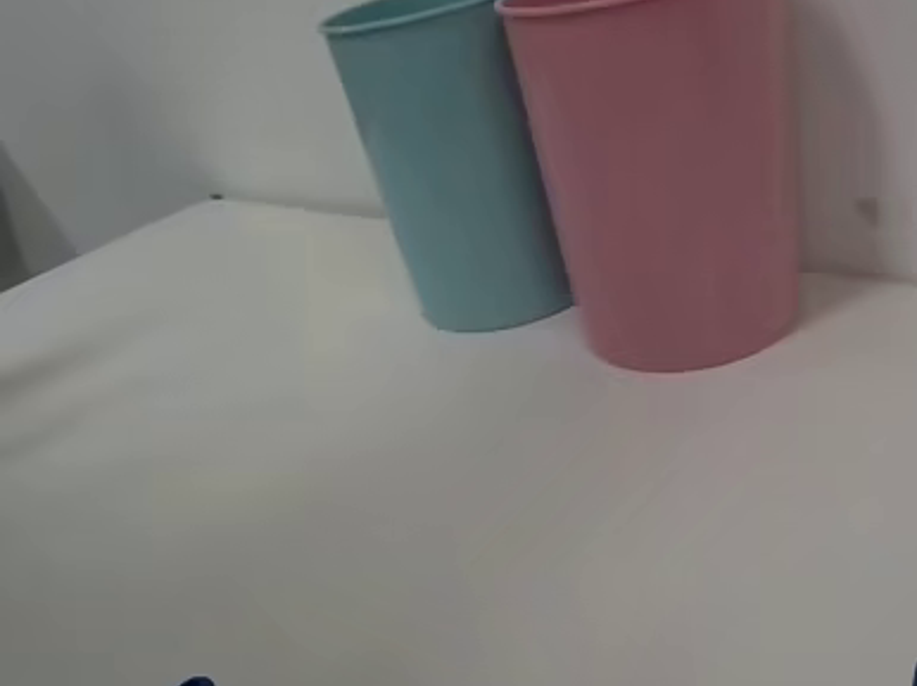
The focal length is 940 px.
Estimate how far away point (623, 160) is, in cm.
51.5
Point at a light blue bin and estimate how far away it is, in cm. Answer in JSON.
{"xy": [433, 96], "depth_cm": 59.0}
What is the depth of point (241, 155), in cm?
108.9
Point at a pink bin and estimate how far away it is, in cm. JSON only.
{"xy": [659, 122], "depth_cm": 49.9}
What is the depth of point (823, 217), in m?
0.636
